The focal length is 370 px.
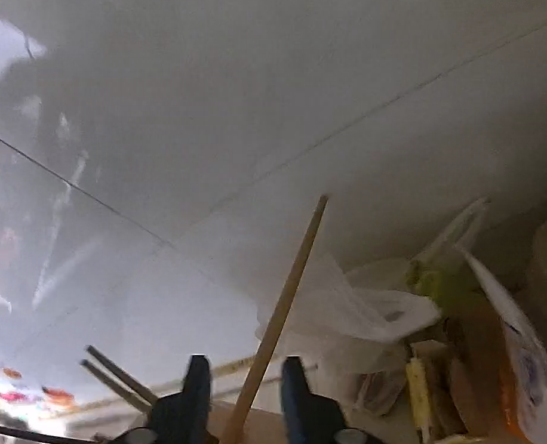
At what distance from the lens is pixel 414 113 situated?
159mm

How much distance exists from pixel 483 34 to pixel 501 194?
0.11 metres

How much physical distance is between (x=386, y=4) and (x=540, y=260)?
0.667ft

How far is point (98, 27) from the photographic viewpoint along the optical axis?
4.62 inches

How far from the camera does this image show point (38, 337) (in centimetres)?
30.5

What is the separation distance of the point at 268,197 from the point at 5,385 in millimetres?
570

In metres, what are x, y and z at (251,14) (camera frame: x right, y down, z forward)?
(-0.007, -0.079, 0.123)

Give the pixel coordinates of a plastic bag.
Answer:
(361, 310)

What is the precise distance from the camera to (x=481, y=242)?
0.770 feet

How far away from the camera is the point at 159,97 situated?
0.478 ft

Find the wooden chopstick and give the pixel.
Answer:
(289, 298)

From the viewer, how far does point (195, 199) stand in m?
0.19

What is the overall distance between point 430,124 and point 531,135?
68 millimetres

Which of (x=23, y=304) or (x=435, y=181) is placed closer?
(x=435, y=181)

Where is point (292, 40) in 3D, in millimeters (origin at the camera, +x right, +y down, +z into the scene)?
(9, -72, 133)

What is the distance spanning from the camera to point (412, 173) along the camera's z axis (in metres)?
0.19

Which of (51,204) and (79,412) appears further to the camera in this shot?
(79,412)

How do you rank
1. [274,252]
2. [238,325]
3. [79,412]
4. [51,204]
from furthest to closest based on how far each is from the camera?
1. [79,412]
2. [238,325]
3. [274,252]
4. [51,204]

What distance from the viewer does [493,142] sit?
0.17m
